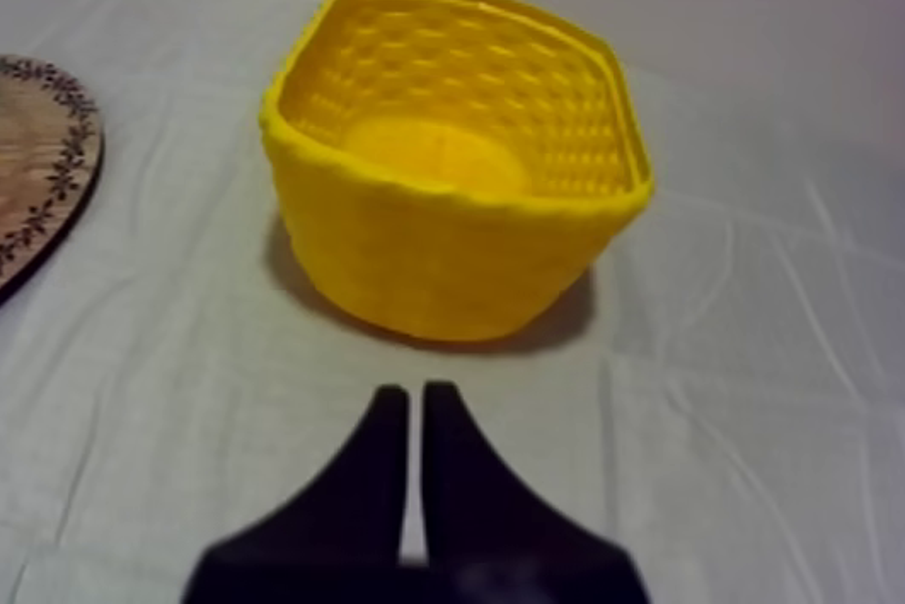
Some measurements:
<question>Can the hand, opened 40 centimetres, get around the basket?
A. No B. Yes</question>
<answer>B. Yes</answer>
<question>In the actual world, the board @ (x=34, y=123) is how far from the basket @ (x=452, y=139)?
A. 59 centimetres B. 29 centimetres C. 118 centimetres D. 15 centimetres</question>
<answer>B. 29 centimetres</answer>
